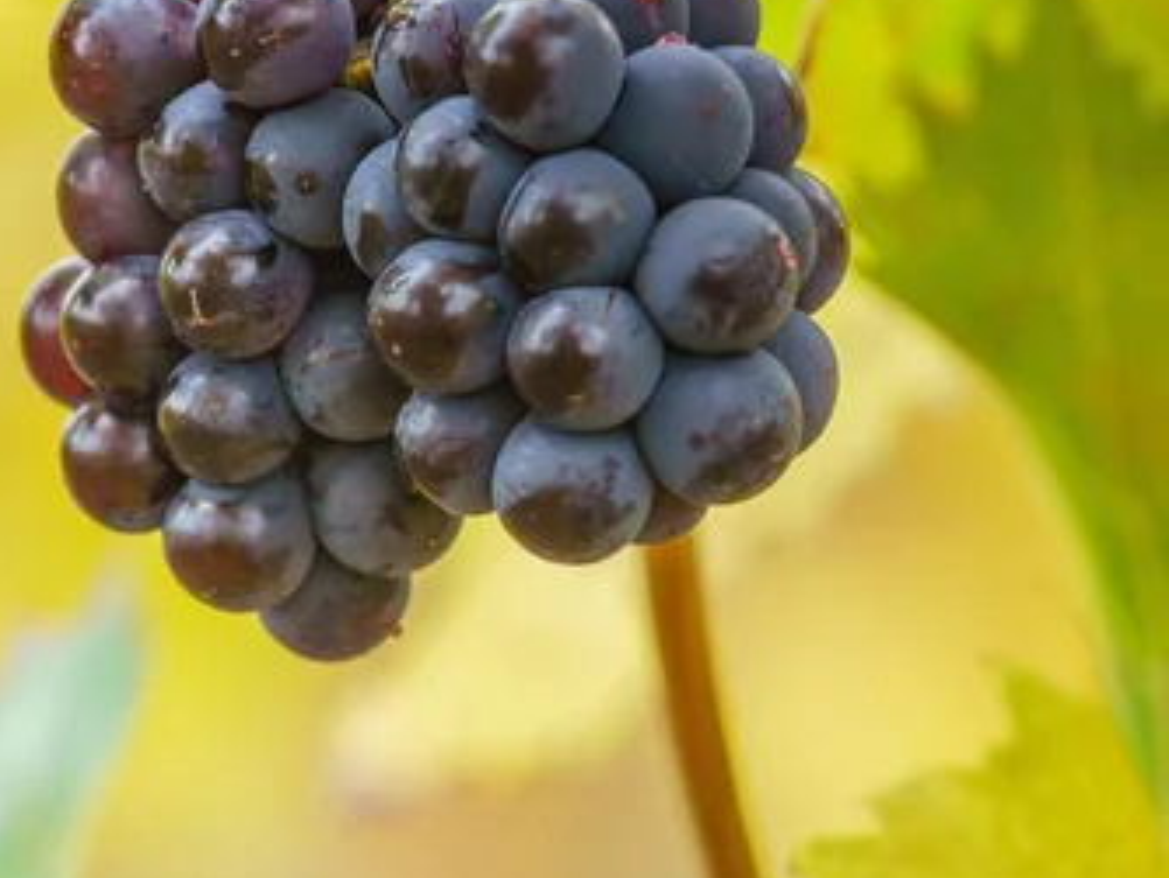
Prompt: Can you tell how far the bunch of grapes is from the camera?
Response: The camera depth at the bunch of grapes is 14.4 inches.

